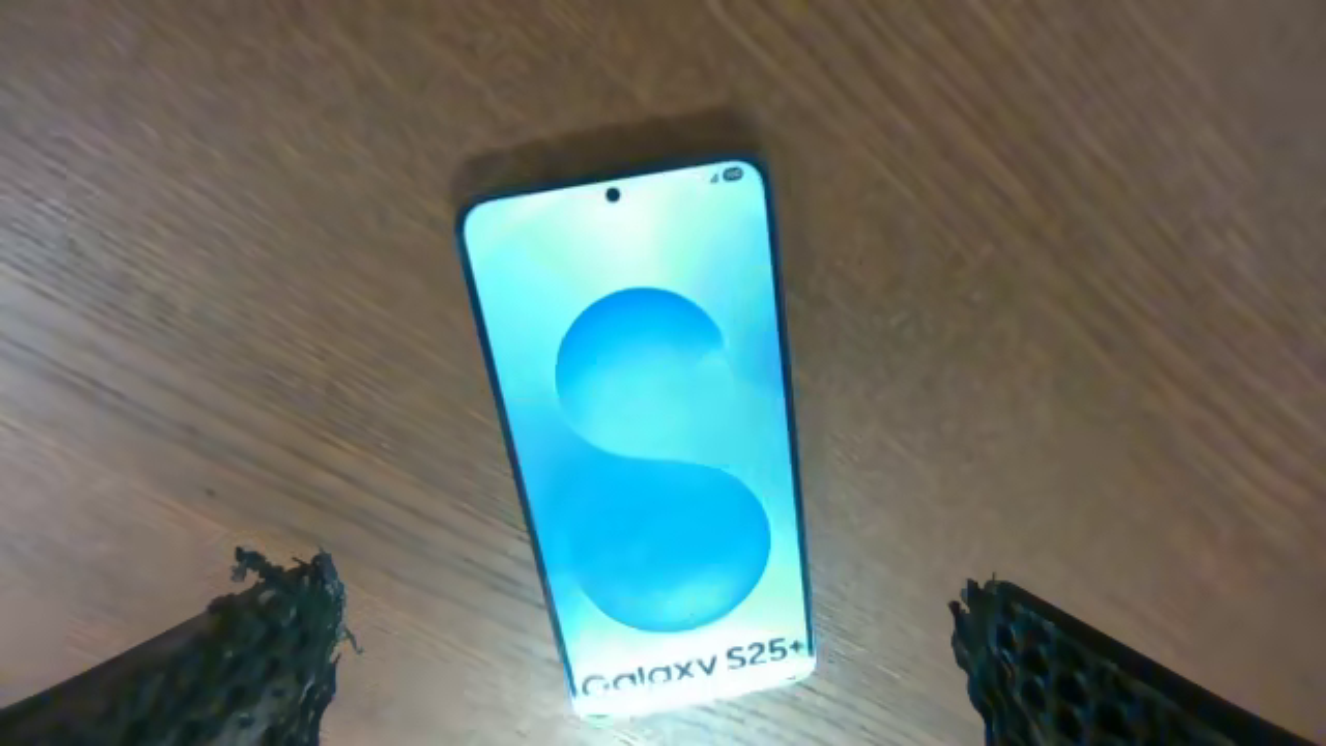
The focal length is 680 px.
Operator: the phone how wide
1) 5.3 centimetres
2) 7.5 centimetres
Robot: 2)
